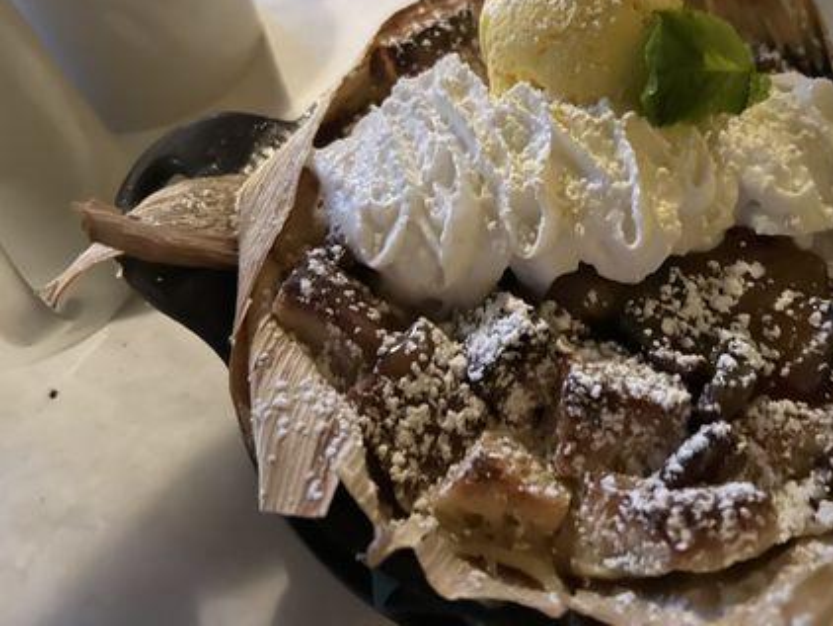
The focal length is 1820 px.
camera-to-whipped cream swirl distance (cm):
41.8
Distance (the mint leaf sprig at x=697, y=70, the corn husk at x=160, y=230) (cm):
13.0
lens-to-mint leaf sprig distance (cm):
41.5
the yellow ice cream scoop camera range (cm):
42.4
